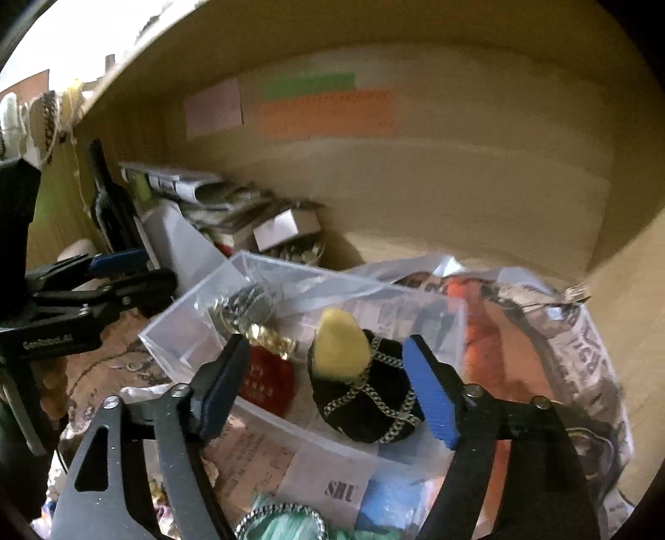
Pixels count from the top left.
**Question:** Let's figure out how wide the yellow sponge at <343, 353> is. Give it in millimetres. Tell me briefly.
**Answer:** The yellow sponge at <343, 353> is roughly 44 mm across.

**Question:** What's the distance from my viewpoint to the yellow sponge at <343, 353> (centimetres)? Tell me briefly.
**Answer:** In camera coordinates, the yellow sponge at <343, 353> has a depth of 18.2 cm.

